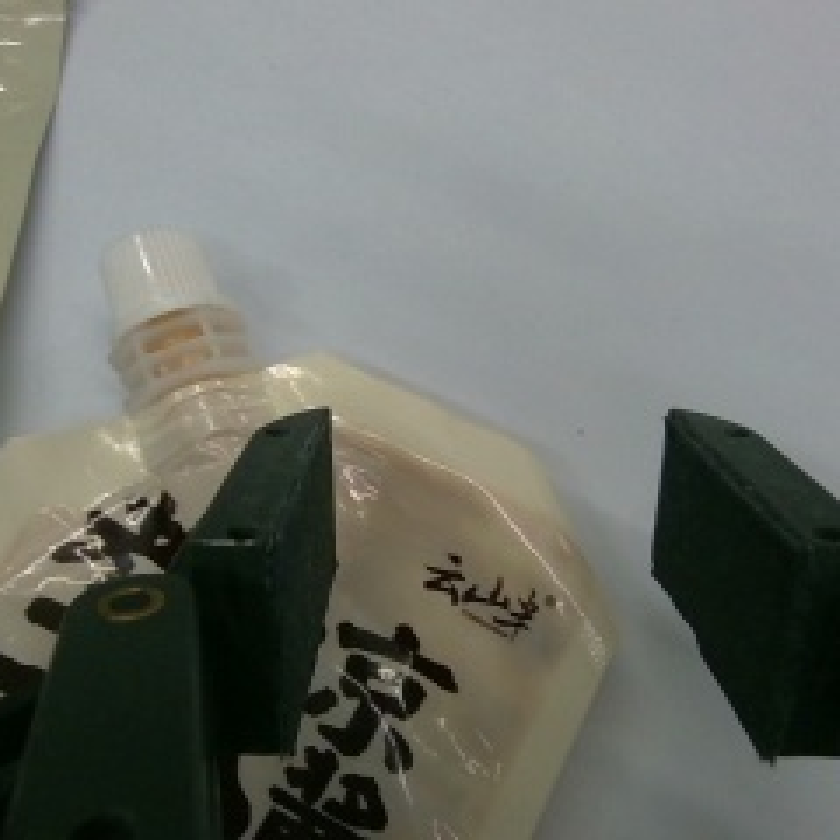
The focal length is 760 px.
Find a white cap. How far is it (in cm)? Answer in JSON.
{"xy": [159, 271], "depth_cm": 14.2}
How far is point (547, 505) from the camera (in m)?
0.12
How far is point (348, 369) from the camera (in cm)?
13.5
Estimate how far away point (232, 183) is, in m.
0.15
